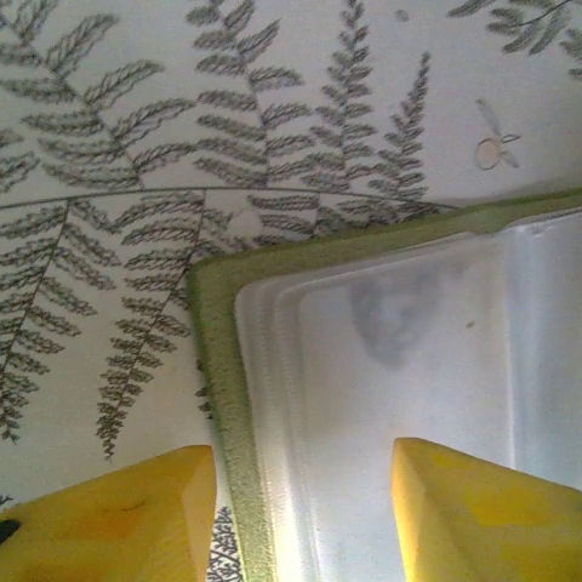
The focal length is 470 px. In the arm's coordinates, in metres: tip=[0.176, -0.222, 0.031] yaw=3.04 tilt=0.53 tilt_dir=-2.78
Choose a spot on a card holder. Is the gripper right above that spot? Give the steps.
Card holder: pixel (221, 388)
Where the gripper would land: (285, 444)
Offset right in the image ≈ -0.011 m
Offset up in the image ≈ 0.012 m
Image right, in the arm's axes = (cos(yaw), sin(yaw)) = (cos(3.04), sin(3.04)) = (-0.995, 0.101)
Image up, in the arm's axes = (-sin(yaw), cos(yaw)) = (-0.101, -0.995)
Move = offset right * image right + offset up * image up = -0.011 * (-0.995, 0.101) + 0.012 * (-0.101, -0.995) = (0.010, -0.013) m
Goal = tip + move = (0.176, -0.222) + (0.010, -0.013) = (0.186, -0.235) m
Length of the move = sqrt(0.010^2 + (-0.013)^2) = 0.016 m
Lined up (within 0.02 m)? 0.016 < 0.02, so yes
